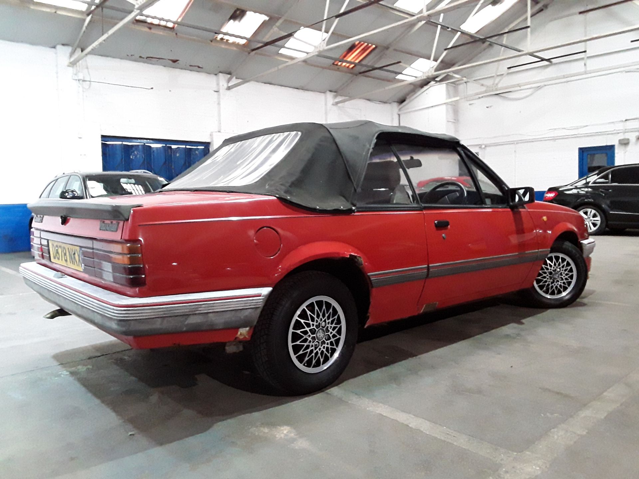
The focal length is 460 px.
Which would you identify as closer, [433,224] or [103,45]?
[433,224]

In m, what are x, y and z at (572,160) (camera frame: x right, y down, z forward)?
(7.87, -2.47, 14.30)

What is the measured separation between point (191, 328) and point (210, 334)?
10 centimetres

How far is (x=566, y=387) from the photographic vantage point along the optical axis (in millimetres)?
2480

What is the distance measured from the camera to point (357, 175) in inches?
103

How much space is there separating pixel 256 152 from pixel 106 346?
179 centimetres

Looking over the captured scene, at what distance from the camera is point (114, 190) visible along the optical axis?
22.2 feet

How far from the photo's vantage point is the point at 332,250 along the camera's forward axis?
2.37 metres

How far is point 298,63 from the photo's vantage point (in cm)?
1262

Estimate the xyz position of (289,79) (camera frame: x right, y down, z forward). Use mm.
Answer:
(-910, -4778, 13742)

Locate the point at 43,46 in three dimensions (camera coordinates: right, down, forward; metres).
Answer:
(-5.85, -4.11, 9.76)

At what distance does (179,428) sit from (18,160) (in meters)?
9.65

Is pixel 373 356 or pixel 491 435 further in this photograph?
pixel 373 356

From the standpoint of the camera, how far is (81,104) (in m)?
10.2

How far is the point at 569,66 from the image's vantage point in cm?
1404

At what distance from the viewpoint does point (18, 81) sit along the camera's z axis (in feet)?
31.1

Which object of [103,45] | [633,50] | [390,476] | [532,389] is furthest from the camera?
[633,50]

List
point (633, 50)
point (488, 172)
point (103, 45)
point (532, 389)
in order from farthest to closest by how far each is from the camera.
point (633, 50) > point (103, 45) > point (488, 172) > point (532, 389)

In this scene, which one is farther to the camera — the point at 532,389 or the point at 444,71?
the point at 444,71

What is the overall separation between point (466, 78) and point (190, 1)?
9.37m

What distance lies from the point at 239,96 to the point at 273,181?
11.4m

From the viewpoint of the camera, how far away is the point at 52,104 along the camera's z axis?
9914 mm

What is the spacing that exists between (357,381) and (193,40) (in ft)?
34.7
